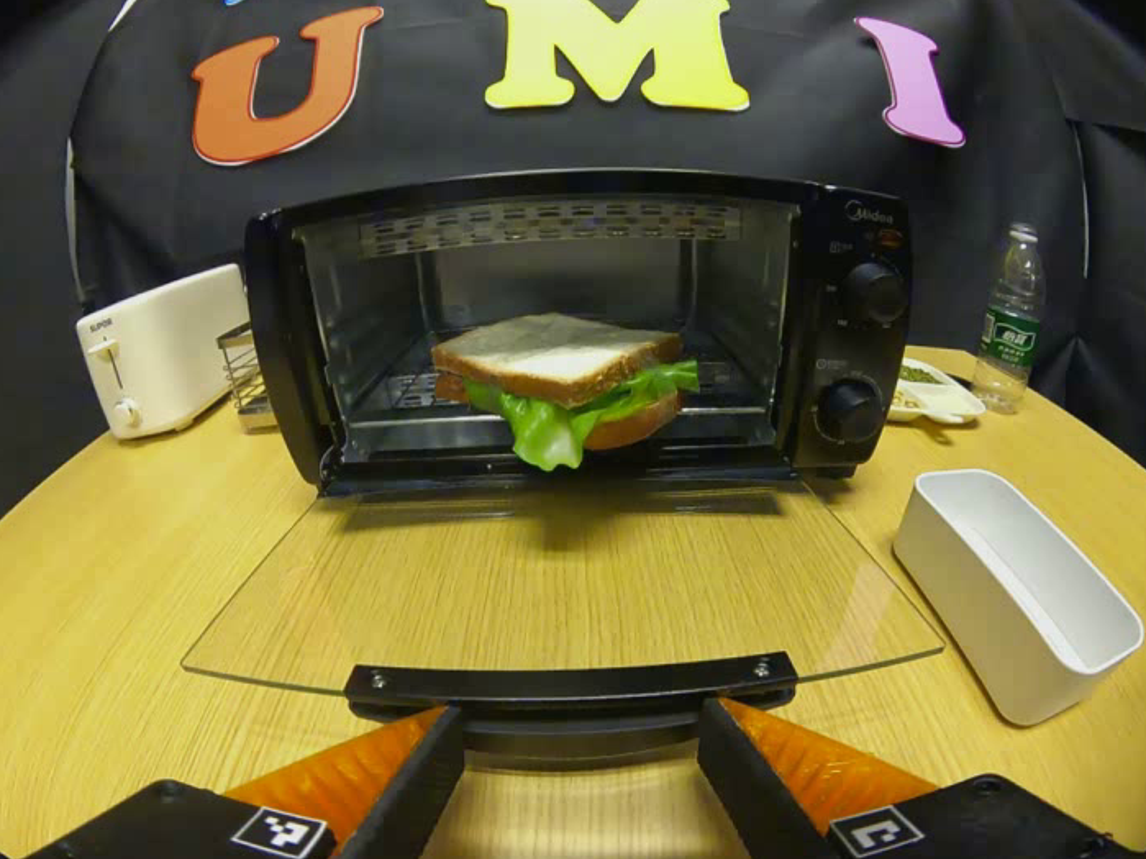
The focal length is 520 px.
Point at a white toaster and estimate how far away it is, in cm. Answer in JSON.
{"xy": [153, 354], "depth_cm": 32.9}
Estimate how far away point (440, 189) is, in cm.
18.3
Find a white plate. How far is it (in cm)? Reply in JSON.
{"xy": [946, 399], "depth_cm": 36.7}
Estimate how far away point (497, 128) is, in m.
0.467
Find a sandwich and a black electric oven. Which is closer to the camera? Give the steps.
Sandwich: at (582, 379), depth ≈ 22.7 cm
Black electric oven: at (386, 300), depth ≈ 31.4 cm
Comparison: 22.7 < 31.4
Closer: sandwich
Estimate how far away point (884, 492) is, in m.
0.278
